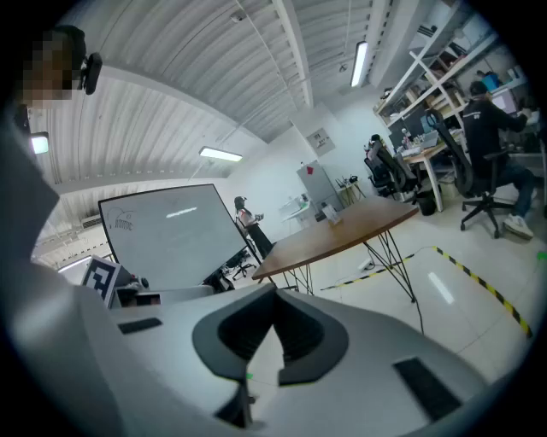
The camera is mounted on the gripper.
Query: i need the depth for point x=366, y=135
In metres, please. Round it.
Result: 2.4 m
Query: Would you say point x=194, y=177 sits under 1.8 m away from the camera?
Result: nope
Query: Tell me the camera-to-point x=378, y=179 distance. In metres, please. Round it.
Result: 2.4 m
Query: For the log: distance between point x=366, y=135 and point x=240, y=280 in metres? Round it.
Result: 4.6 m
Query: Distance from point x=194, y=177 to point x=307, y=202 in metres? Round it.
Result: 3.0 m
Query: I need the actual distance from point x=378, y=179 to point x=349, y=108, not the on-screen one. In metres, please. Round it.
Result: 1.9 m
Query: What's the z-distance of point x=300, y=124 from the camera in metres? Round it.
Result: 2.8 m
